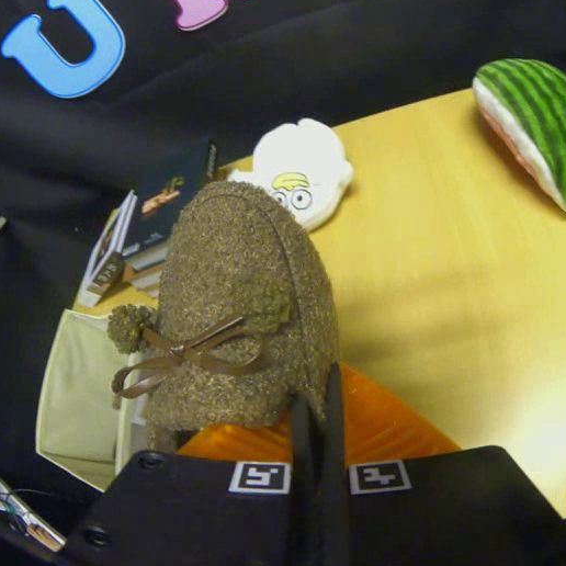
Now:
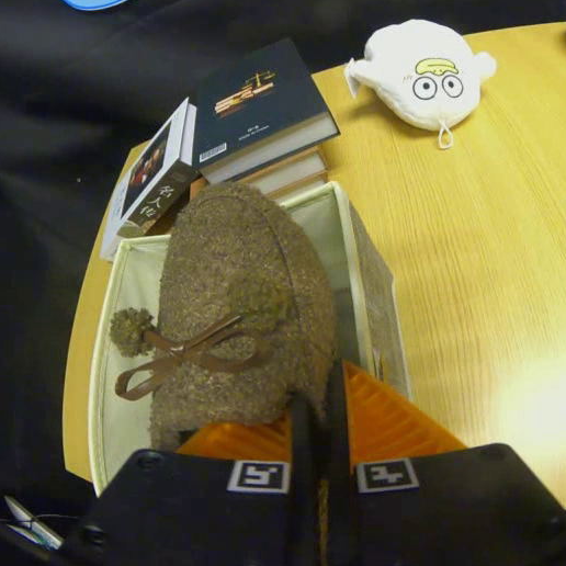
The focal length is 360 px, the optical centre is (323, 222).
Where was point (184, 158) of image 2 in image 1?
[118, 248]
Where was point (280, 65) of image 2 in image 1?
[190, 171]
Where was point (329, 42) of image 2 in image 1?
[263, 124]
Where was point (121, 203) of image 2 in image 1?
[92, 264]
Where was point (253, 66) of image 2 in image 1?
[174, 167]
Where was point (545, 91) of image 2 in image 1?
[421, 181]
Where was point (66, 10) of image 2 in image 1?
[46, 95]
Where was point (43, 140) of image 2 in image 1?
[44, 197]
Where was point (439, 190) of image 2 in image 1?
hidden
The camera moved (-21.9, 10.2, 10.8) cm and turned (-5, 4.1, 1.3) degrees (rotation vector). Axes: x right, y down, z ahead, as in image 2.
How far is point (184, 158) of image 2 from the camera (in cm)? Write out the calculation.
In image 1: (118, 248)
Lens distortion: too large to triangulate
Depth ≈ 41.9 cm
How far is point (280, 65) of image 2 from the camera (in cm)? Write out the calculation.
In image 1: (190, 171)
Lens distortion: too large to triangulate
Depth ≈ 46.8 cm
